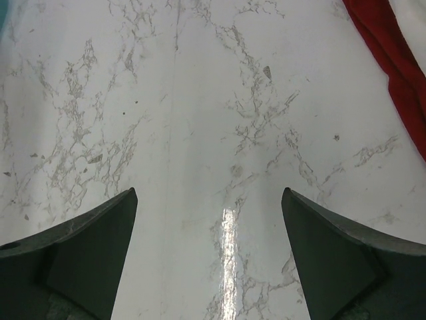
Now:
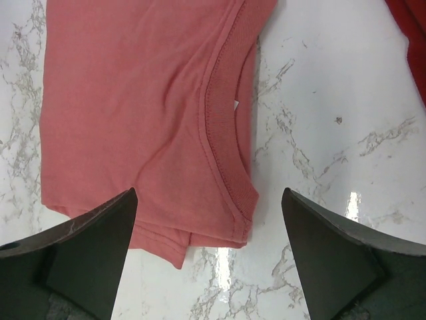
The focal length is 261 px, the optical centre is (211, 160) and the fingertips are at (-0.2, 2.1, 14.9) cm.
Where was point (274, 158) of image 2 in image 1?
[283, 169]
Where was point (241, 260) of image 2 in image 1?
[254, 259]
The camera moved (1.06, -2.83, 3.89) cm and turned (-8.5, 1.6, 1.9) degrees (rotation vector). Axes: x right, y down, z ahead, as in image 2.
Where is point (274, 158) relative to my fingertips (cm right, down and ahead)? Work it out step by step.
Match in image 1: (283, 169)
Lens distortion: small
Without the rotation = (283, 169) rotated by (8.5, -1.6, -1.9) degrees = (275, 128)
Disparity in y = 128 − 158 = -30 px
Pixels from centre = 128 − 160 = -32 px
Depth = (focal length × move down − pixels from centre × move ahead) ÷ disparity = (261 × (-2.83) − (-32) × 3.89) ÷ (-30) = (-738.63 − (-124.48)) ÷ (-30) = -614.15 ÷ (-30) = 20.5 cm
Right of the camera = (x − centre x) × depth ÷ focal length = (274 − 211) × 20.5 ÷ 261 = 4.9 cm
Down from the camera = (y − centre y) × depth ÷ focal length = (158 − 160) × 20.5 ÷ 261 = -0.2 cm
From the fingertips = (right, down, depth) − fingertips = (4.9, -0.2, 20.5) − (-0.2, 2.1, 14.9) = (5.1, -2.3, 5.6) cm
Is that point where the fingertips would close? no
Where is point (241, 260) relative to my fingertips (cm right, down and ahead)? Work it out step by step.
Match in image 1: (254, 259)
Lens distortion: small
Without the rotation = (254, 259) rotated by (8.5, -1.6, -1.9) degrees = (247, 215)
Disparity in y = 215 − 260 = -45 px
Pixels from centre = 215 − 160 = 55 px
Depth = (focal length × move down − pixels from centre × move ahead) ÷ disparity = (261 × (-2.83) − 55 × 3.89) ÷ (-45) = (-738.63 − 213.95) ÷ (-45) = -952.58 ÷ (-45) = 21.2 cm
Right of the camera = (x − centre x) × depth ÷ focal length = (241 − 211) × 21.2 ÷ 261 = 2.4 cm
Down from the camera = (y − centre y) × depth ÷ focal length = (260 − 160) × 21.2 ÷ 261 = 8.1 cm
From the fingertips = (right, down, depth) − fingertips = (2.4, 8.1, 21.2) − (-0.2, 2.1, 14.9) = (2.6, 6.0, 6.3) cm
Is that point where the fingertips would close? no
